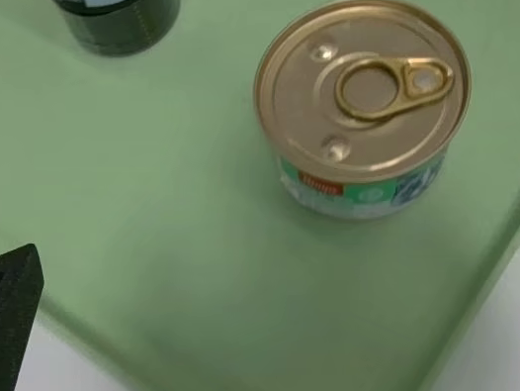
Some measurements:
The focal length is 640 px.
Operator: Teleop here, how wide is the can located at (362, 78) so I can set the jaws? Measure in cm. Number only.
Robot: 6.6
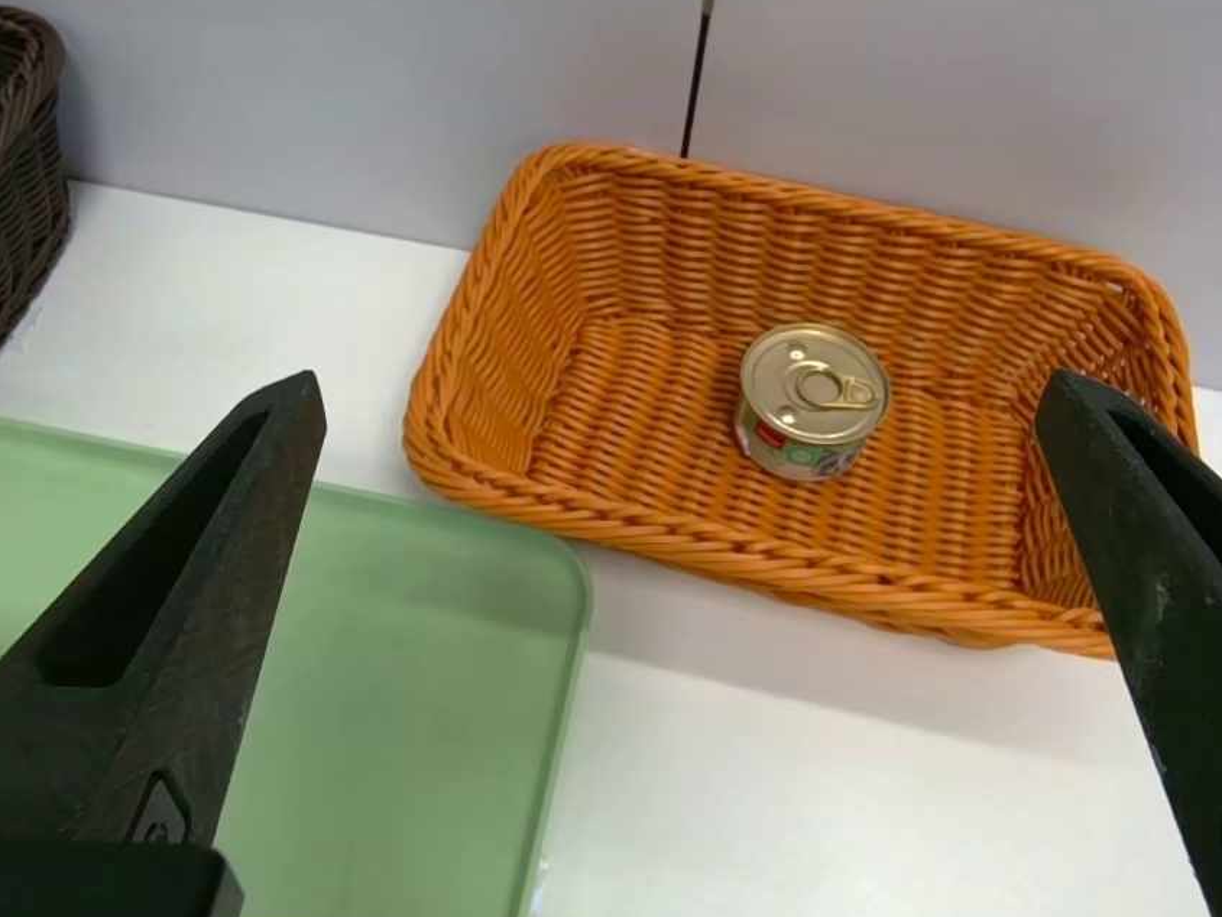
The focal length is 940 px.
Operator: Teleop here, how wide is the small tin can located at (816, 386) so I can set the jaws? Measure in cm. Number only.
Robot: 6.3
